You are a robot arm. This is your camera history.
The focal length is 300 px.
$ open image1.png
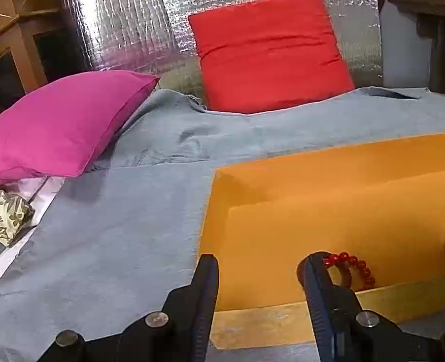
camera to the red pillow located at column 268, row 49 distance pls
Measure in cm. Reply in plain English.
About 76.0cm.
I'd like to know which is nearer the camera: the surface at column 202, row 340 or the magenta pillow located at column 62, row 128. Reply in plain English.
The surface at column 202, row 340 is the nearer one.
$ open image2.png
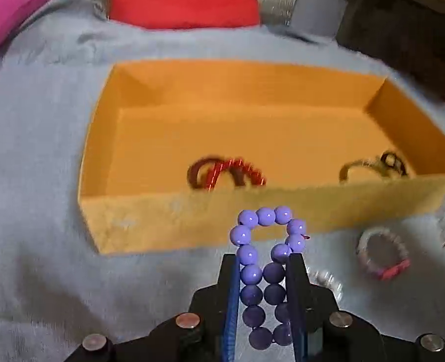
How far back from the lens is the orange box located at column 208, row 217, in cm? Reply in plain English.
Depth: 19.8cm.
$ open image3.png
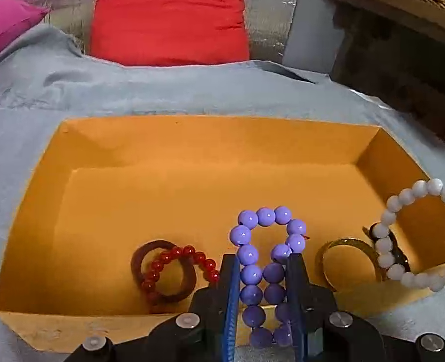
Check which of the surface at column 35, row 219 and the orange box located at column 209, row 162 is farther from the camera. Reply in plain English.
Looks like the orange box located at column 209, row 162.
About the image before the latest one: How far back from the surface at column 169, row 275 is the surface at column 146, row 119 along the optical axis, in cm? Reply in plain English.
That's about 12.2cm.
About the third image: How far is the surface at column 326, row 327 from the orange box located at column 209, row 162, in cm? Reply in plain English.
Somewhere around 26.5cm.
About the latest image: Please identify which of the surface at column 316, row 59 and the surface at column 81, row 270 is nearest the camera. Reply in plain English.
That would be the surface at column 81, row 270.
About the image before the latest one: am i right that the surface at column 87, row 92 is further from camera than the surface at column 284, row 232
yes
